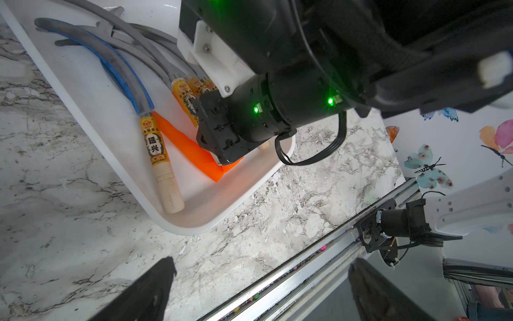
Measured from the fingertips, the yellow label @ (157, 152) is 21.4 centimeters away.
From the wrist cam's viewpoint, getting the tool on the white tray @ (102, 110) means going up.
The off-center distance of the white tray from the gripper centerline is 21.4 centimeters to the left.
The estimated depth of the white tray from the camera is 24.7 centimeters.
